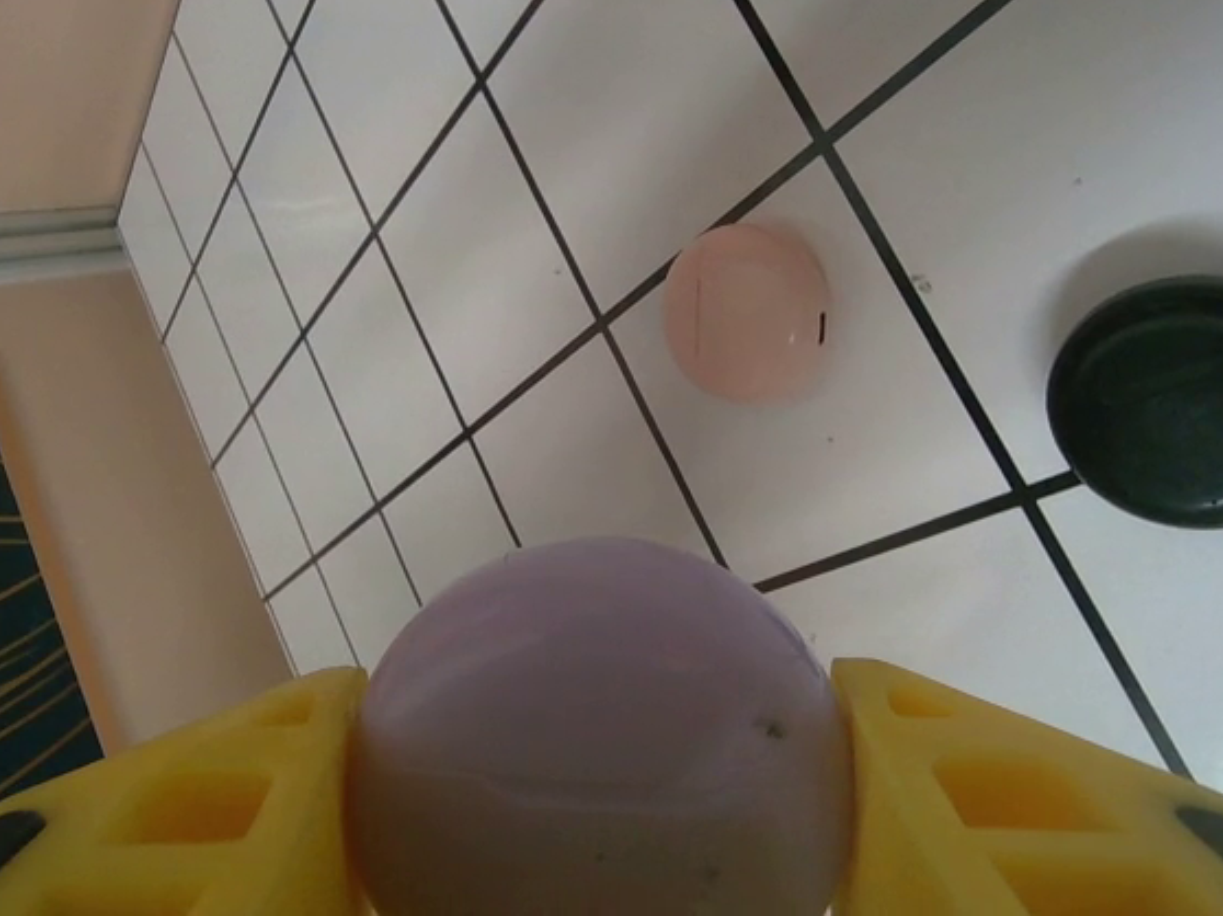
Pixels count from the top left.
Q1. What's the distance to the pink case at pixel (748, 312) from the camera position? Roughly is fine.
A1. 226 mm.

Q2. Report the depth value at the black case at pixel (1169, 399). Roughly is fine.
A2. 162 mm.

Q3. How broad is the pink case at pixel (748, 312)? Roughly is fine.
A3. 46 mm.

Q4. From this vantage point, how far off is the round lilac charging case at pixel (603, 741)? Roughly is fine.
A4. 71 mm.

